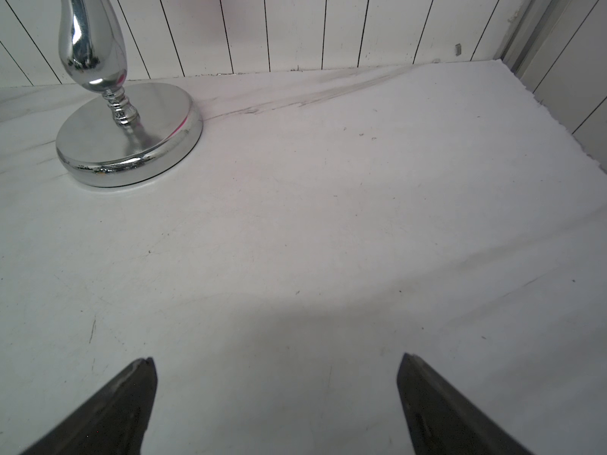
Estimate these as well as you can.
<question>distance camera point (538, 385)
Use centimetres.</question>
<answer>14.7 cm</answer>
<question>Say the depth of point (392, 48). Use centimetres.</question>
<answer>35.1 cm</answer>
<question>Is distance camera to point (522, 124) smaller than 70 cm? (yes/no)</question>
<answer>Yes</answer>
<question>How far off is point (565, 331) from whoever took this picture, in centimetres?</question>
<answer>16.3 cm</answer>
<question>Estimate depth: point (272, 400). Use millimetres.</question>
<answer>137 mm</answer>
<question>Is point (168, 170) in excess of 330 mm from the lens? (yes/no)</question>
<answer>No</answer>
